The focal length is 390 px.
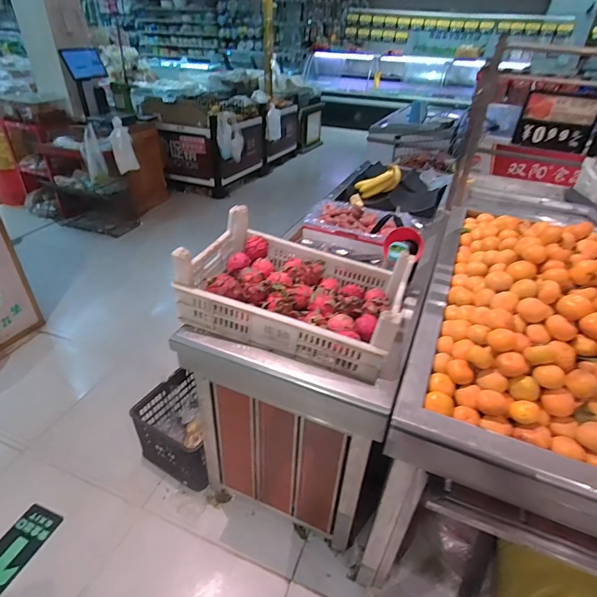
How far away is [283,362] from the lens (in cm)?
95.9

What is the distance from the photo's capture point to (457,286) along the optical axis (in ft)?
3.437

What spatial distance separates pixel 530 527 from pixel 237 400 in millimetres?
737

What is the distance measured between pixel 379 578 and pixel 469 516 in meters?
0.617

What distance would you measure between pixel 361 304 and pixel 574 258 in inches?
21.72

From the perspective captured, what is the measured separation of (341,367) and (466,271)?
1.564 feet

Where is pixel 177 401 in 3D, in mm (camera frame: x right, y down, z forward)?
(-502, 427, 1637)

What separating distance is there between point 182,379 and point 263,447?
56.5 cm

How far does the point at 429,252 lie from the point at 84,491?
4.867ft

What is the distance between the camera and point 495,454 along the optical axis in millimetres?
731

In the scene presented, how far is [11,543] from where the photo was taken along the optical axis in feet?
4.231

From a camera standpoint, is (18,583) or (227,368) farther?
(18,583)

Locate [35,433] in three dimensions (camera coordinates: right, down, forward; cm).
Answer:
(-109.4, 56.2, 164.2)

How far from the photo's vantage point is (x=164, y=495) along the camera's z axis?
4.694ft

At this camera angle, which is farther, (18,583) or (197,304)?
(18,583)

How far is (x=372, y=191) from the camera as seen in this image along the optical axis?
192.5cm

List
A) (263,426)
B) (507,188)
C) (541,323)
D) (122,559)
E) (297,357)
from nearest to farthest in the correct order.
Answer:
1. (541,323)
2. (297,357)
3. (263,426)
4. (122,559)
5. (507,188)

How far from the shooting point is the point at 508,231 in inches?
45.02

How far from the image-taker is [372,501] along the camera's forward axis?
3.660 feet

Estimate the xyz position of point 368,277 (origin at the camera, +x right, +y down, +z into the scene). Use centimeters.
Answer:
(21.7, -6.6, 121.7)

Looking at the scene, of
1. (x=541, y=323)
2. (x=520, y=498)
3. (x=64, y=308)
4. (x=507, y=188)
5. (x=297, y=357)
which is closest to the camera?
(x=520, y=498)

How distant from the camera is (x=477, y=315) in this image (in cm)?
93.8

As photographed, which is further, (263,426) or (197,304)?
(263,426)
